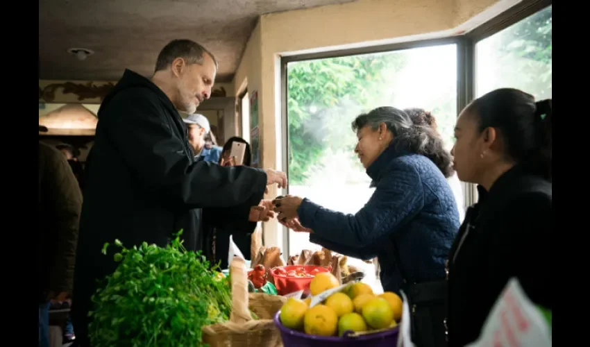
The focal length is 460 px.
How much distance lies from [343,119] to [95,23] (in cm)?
206

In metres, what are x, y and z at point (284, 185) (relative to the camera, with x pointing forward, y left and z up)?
(1.83, 0.04, -0.05)

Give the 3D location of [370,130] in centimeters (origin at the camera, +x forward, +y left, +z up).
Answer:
(187, -31, 18)

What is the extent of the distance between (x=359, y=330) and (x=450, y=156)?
111cm

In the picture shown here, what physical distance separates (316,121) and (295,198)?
5.57ft

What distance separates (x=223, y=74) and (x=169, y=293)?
4.65m

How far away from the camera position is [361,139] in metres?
1.90

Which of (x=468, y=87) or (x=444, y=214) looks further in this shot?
(x=468, y=87)

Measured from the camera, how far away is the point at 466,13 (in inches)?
101

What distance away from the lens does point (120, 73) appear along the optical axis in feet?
17.8

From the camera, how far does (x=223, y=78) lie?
18.6ft

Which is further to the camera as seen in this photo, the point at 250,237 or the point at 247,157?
the point at 247,157

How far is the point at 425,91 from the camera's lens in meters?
2.92

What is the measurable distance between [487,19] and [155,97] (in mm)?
1846

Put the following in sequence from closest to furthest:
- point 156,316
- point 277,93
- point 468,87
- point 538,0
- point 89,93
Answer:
point 156,316 → point 538,0 → point 468,87 → point 277,93 → point 89,93

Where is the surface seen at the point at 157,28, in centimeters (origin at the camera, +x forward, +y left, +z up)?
(364, 110, 115)

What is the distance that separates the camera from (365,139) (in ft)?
6.17

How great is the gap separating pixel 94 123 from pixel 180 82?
4.55 m

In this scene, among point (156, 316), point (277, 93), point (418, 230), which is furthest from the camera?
point (277, 93)

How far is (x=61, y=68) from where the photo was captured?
5094 mm

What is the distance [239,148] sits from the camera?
3354 mm

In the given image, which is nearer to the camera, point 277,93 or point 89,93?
point 277,93

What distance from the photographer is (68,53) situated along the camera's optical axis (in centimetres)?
447
